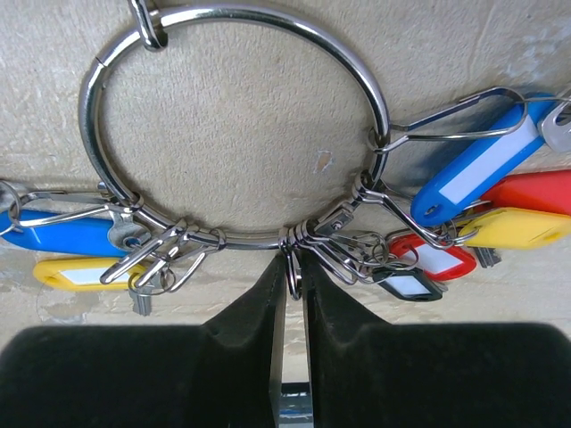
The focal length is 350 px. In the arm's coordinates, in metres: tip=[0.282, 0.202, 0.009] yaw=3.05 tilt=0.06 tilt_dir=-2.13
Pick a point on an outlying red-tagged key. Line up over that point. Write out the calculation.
Outlying red-tagged key: pixel (442, 265)
Going straight down, the gripper lands at: (288, 255)
Gap right in the picture ≈ 0.067 m
Gap up in the picture ≈ -0.003 m
Picture right, in the arm's axes = (cos(yaw), sin(yaw)) = (cos(3.05), sin(3.05)) = (-0.996, 0.091)
Picture up, in the arm's axes = (-sin(yaw), cos(yaw)) = (-0.091, -0.996)
Move = gap right * picture right + gap up * picture up = 0.067 * (-0.996, 0.091) + (-0.003) * (-0.091, -0.996) = (-0.066, 0.009) m
Goal = tip + move = (0.282, 0.202) + (-0.066, 0.009) = (0.216, 0.211) m
Length of the move = sqrt((-0.066)^2 + 0.009^2) = 0.067 m
Lined up to begin with (within 0.02 m)? 0.067 >= 0.02, so no
